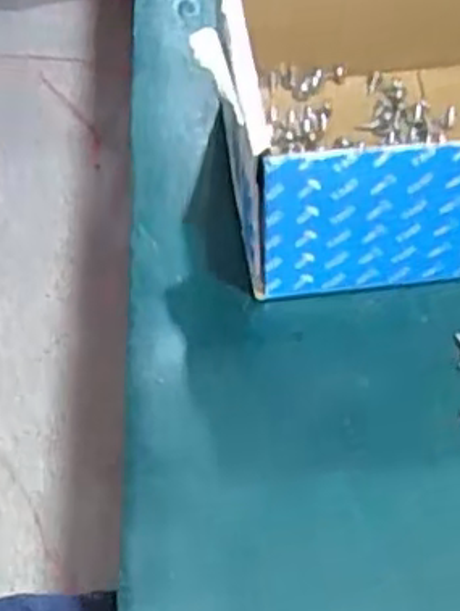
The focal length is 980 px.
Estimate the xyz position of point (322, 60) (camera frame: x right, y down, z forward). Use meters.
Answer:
(0.035, -0.093, 0.376)

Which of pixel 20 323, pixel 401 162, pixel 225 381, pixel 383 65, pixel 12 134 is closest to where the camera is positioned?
pixel 401 162

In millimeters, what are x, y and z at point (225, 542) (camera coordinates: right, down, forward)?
(-1, 71, 291)

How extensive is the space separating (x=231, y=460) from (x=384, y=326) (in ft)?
0.231

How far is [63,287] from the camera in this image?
4.094ft

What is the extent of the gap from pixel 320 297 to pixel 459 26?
12.0cm

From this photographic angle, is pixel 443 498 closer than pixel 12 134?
Yes

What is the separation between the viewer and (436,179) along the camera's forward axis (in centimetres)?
28.7

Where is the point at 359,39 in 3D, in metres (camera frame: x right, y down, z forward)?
(0.049, -0.100, 0.370)

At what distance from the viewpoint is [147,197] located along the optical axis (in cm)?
36.4

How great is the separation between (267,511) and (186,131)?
159 millimetres

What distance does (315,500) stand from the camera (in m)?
0.297

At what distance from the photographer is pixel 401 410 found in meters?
0.311

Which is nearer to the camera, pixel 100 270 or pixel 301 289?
pixel 301 289

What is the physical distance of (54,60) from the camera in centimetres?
139.2

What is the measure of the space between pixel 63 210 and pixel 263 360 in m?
1.005

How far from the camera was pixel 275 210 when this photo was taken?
293mm

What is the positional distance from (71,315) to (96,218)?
0.136m

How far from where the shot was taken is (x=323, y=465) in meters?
0.302

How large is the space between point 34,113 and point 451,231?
1.155 metres

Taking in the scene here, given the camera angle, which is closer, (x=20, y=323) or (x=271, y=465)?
(x=271, y=465)

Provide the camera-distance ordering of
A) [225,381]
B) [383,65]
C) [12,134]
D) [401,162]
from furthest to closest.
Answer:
1. [12,134]
2. [383,65]
3. [225,381]
4. [401,162]

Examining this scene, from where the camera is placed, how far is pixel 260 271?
0.322 metres
